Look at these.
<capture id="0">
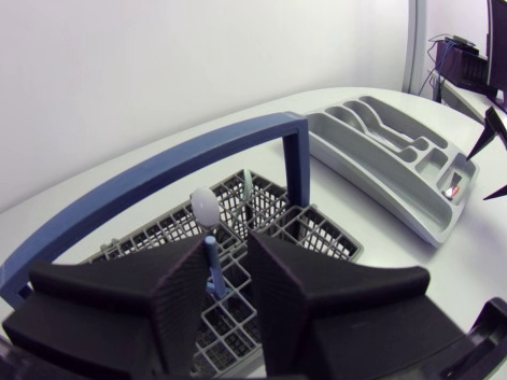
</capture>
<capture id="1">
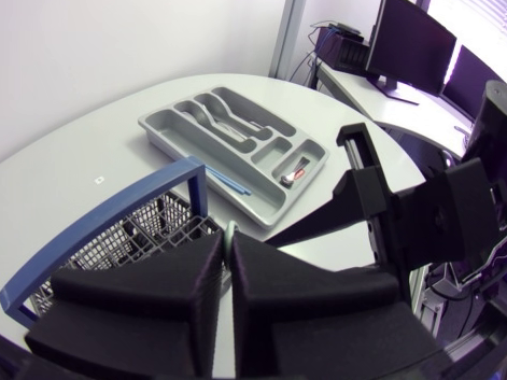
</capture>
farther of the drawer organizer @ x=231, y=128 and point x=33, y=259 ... The drawer organizer @ x=231, y=128
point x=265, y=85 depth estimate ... 82.7 cm
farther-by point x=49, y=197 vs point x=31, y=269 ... 25.1 cm
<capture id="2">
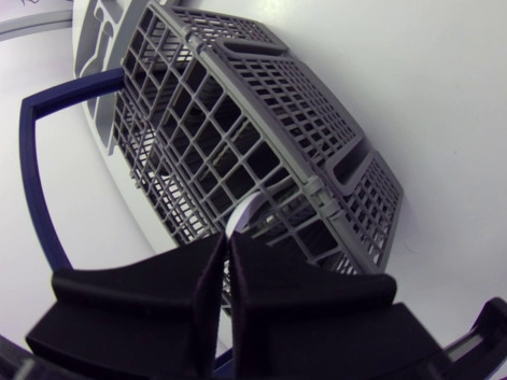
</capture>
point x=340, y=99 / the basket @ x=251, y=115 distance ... 11.9 cm
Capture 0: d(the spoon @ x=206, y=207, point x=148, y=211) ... 23.8 cm
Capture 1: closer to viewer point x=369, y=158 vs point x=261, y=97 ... Point x=369, y=158
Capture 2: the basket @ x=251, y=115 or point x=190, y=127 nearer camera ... The basket @ x=251, y=115
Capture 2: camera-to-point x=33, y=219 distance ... 8.4 cm
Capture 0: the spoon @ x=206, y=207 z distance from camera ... 19.2 cm
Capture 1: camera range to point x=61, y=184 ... 38.0 cm
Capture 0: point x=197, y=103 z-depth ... 58.2 cm
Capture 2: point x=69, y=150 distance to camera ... 58.2 cm
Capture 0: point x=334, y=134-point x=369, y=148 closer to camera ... Point x=369, y=148
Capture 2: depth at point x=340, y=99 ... 18.7 cm
